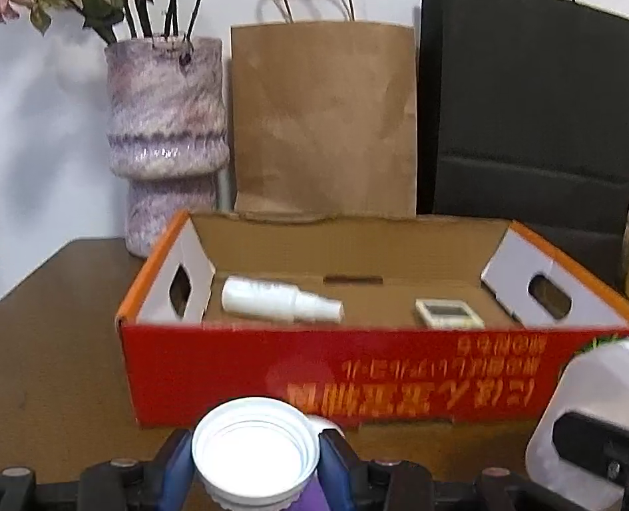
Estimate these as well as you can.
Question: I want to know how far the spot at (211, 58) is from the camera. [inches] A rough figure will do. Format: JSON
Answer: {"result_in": 19}

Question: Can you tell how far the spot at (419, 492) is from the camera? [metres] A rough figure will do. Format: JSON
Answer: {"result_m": 0.09}

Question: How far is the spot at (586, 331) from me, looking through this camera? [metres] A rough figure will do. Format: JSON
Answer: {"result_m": 0.27}

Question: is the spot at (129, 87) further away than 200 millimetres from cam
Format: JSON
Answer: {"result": true}

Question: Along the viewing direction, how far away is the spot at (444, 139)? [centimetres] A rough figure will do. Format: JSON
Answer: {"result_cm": 50}

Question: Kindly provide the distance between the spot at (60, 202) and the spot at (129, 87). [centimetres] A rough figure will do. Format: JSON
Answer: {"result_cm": 25}

